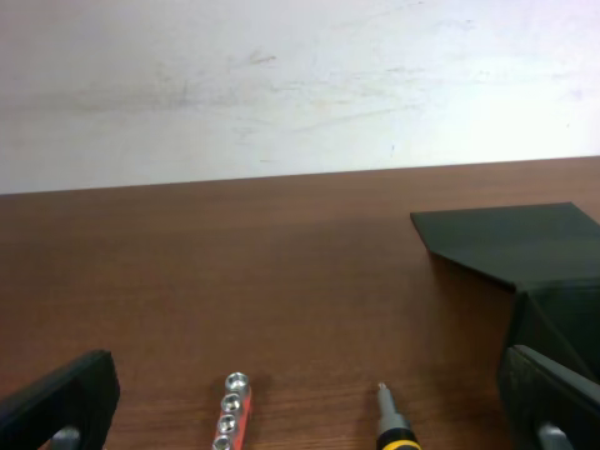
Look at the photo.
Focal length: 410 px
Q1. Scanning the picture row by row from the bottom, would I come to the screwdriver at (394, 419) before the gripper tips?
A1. Yes

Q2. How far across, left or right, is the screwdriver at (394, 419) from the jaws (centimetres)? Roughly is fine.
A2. Right by 5 centimetres

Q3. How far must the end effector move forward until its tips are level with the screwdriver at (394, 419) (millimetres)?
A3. 97 millimetres

